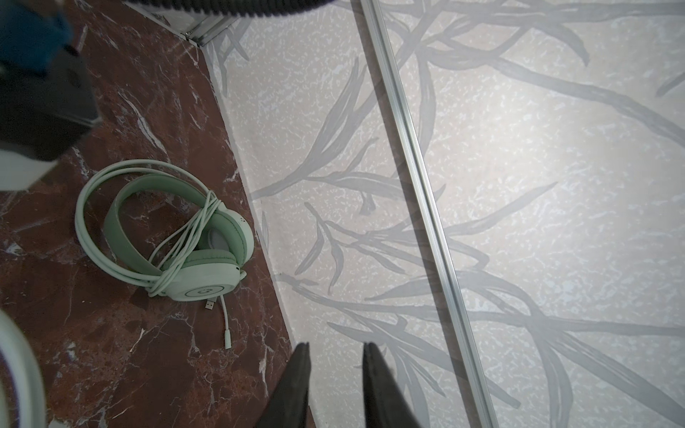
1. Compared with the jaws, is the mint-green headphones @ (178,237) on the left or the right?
Left, I think.
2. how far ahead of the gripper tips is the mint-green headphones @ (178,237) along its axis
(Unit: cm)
Close to 28.2 centimetres.
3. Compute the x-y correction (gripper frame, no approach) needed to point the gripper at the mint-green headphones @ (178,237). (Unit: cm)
The gripper should go 25.2 centimetres left and 12.2 centimetres down.
